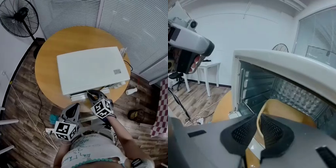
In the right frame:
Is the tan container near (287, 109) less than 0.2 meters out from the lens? yes
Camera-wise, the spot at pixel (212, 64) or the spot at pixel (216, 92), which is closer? the spot at pixel (212, 64)
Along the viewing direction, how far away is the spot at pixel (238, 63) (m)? 0.159 meters
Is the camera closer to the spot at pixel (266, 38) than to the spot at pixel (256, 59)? no
